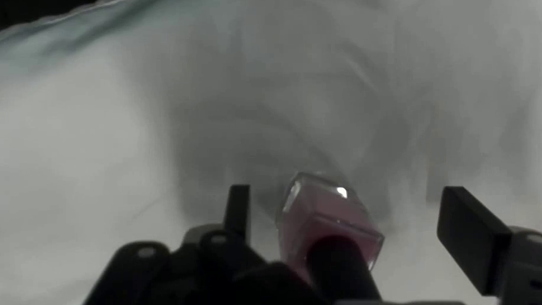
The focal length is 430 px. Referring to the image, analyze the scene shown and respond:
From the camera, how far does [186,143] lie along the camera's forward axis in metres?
0.174

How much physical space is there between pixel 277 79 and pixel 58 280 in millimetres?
127

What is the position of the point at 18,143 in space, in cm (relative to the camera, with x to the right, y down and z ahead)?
(-10.0, -0.4, 17.1)

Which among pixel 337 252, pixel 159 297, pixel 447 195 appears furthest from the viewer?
pixel 447 195

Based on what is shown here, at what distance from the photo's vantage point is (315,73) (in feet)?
0.554

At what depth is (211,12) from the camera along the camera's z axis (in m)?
0.163

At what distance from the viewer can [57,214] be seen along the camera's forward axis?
0.586 ft

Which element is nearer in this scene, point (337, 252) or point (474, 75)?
point (337, 252)

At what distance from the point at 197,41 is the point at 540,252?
0.130m

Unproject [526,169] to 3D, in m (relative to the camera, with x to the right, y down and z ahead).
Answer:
(0.105, 0.007, 0.180)

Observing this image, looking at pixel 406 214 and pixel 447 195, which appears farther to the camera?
pixel 406 214

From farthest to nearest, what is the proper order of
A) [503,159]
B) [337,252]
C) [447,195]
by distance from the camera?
1. [503,159]
2. [447,195]
3. [337,252]

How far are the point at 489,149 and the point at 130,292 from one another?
5.84 inches

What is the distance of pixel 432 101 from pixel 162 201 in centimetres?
11.6

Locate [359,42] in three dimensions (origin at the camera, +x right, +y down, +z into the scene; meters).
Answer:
(0.034, -0.042, 0.166)

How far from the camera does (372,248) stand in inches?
5.39

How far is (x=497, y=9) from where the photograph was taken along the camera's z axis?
0.164 m

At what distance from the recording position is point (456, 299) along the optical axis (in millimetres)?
195

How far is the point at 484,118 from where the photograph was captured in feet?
0.572

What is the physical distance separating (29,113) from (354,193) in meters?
0.133

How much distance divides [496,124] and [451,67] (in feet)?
0.099

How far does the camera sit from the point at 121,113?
6.70 inches

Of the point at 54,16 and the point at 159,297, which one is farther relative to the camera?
the point at 54,16
